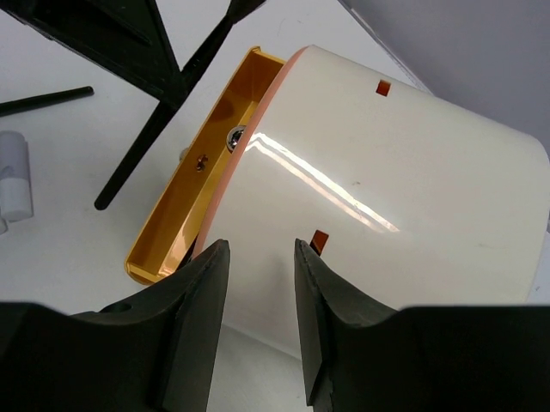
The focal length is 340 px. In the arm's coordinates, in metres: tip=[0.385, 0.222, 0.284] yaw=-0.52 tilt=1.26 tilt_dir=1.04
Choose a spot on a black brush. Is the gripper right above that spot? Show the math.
Black brush: at (224, 29)
Where the gripper would land: (260, 264)
Error right in the picture ≈ -0.024 m
Error up in the picture ≈ 0.135 m
Picture right, in the arm's axes = (cos(yaw), sin(yaw)) = (cos(-0.52), sin(-0.52)) = (0.868, -0.497)
Picture up, in the arm's axes = (-sin(yaw), cos(yaw)) = (0.497, 0.868)
Move = error right · picture right + error up · picture up = -0.024 · (0.868, -0.497) + 0.135 · (0.497, 0.868) = (0.046, 0.129) m
New position = tip + move = (0.385, 0.222) + (0.046, 0.129) = (0.431, 0.351) m
Length of the move = √(0.046² + 0.129²) = 0.137 m
Lined up (within 0.02 m)? 0.137 ≥ 0.02, so no
